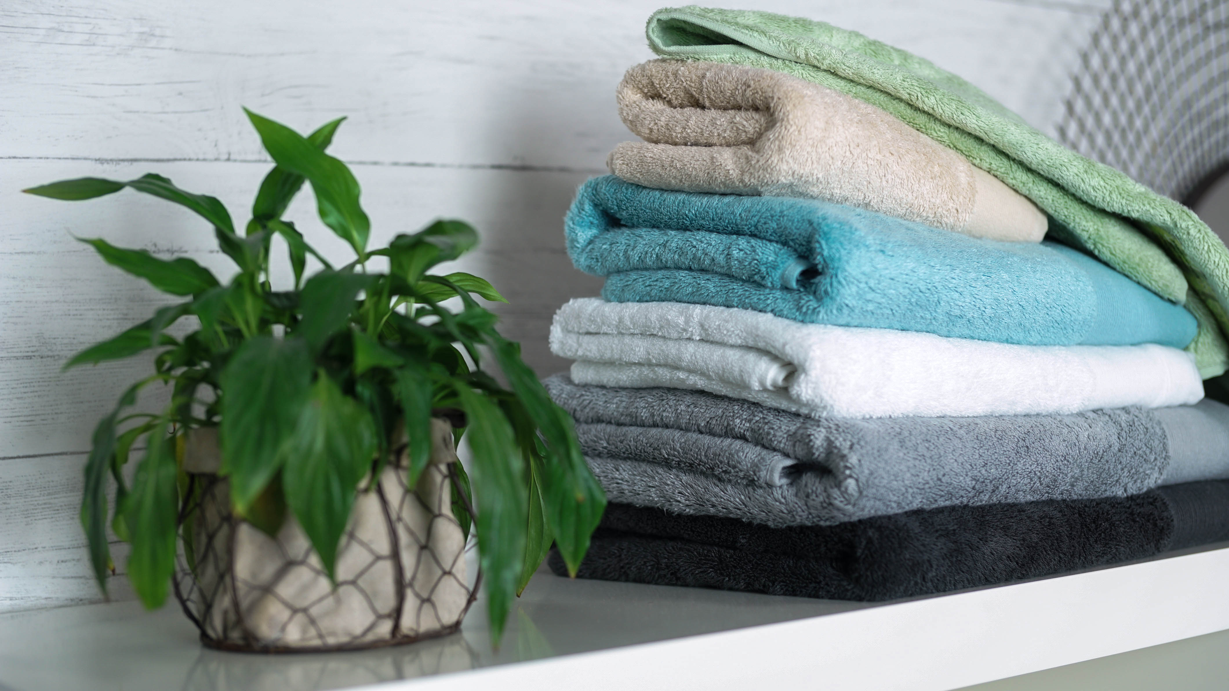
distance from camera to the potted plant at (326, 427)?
640 millimeters.
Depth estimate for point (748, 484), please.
819 millimeters.
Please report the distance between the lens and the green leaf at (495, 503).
648 millimeters.
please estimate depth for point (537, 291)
1070 millimeters.
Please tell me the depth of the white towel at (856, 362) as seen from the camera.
788 millimeters.
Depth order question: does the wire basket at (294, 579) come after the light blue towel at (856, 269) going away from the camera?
No.
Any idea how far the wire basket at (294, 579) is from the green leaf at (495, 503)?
109 millimeters.
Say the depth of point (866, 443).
778 millimeters.
